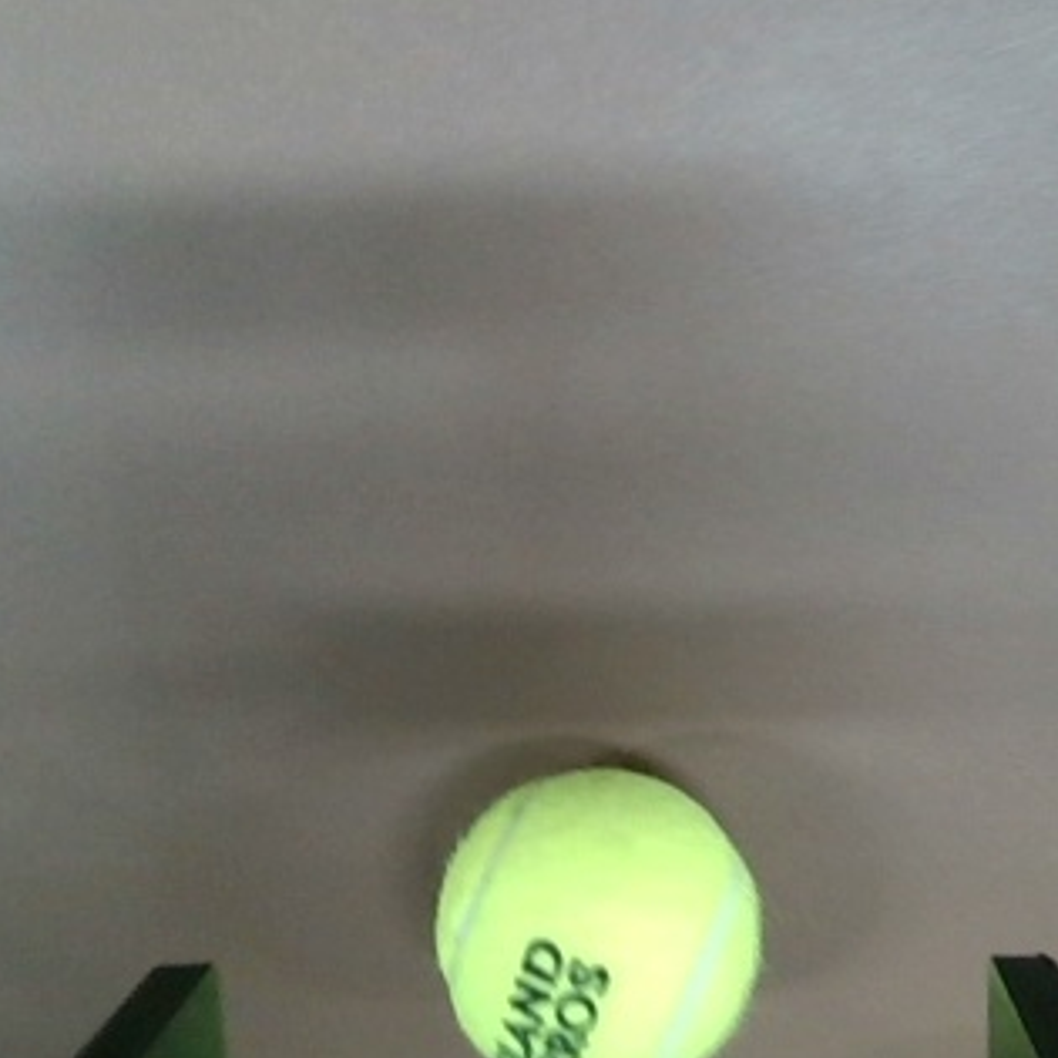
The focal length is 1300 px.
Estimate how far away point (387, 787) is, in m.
0.309
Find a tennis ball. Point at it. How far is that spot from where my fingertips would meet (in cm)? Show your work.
Where the fingertips would meet: pixel (608, 985), depth: about 16.4 cm
Tennis ball: pixel (599, 901), depth: about 25.5 cm
Forward = object depth - fingertip depth = 25.5 - 16.4 = 9.1 cm
Right of the fingertips: about -0.8 cm
Down from the fingertips: about 1.7 cm
Total distance = sqrt(forward^2 + right^2 + down^2) = sqrt(9.1^2 + (-0.8)^2 + 1.7^2) = 9.3 cm
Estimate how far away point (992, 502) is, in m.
0.290
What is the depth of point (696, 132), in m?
0.271
